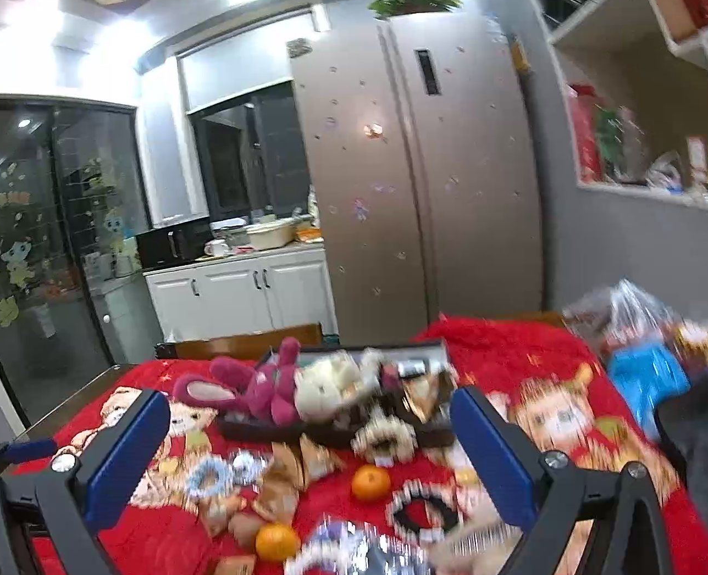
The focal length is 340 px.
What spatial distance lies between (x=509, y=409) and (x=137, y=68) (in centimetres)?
305.9

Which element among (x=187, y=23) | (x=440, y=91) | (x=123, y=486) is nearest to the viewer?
(x=123, y=486)

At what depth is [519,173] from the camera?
1149mm

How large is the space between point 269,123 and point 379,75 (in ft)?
3.909

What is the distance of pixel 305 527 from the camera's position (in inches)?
10.80

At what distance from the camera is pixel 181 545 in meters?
0.239

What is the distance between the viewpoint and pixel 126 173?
196.8cm

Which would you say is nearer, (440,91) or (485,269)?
(440,91)

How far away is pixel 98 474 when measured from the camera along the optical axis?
54 mm

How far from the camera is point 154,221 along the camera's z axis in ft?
7.237

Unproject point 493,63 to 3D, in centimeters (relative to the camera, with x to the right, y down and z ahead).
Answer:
(57.4, -86.0, 102.5)

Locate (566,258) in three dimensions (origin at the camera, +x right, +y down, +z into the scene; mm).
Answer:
(819, -110, 1106)

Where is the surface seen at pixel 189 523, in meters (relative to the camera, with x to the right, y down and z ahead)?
(-0.171, 0.263, 0.271)

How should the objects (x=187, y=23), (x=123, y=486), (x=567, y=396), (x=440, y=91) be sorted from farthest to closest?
1. (x=187, y=23)
2. (x=440, y=91)
3. (x=567, y=396)
4. (x=123, y=486)

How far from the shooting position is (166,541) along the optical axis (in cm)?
24.1

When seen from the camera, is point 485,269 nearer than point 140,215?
Yes

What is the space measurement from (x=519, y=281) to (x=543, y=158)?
0.510m

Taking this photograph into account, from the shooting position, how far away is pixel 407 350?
21.88 inches

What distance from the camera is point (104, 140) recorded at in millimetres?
1707

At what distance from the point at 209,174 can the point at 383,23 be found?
1704 mm

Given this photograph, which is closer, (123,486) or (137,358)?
(123,486)

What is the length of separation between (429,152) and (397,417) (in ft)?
3.470

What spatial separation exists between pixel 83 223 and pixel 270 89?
1.512 meters
